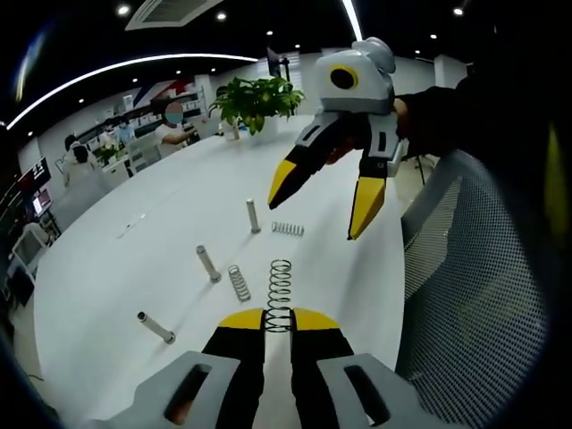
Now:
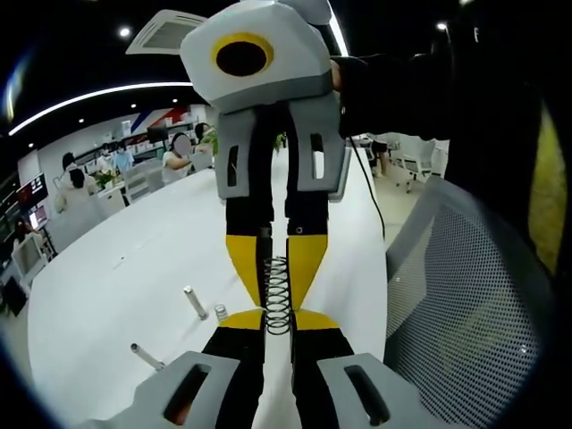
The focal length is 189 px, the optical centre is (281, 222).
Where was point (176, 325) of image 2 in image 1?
[187, 289]
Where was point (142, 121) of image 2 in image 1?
[144, 94]
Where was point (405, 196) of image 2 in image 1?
[413, 170]
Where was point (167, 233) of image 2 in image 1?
[176, 197]
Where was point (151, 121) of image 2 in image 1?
[154, 93]
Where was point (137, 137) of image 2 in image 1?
[139, 110]
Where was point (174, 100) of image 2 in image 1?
[178, 72]
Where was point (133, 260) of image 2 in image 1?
[140, 226]
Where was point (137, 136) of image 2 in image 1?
[139, 109]
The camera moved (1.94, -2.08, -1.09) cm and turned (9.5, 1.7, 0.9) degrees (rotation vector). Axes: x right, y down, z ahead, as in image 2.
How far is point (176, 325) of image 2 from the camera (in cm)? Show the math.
Match in image 1: (187, 289)
Lens distortion: too large to triangulate
Depth ~ 21.3 cm
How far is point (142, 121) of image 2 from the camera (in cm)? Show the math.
Match in image 1: (144, 94)
Lens distortion: too large to triangulate
Depth ~ 385.3 cm
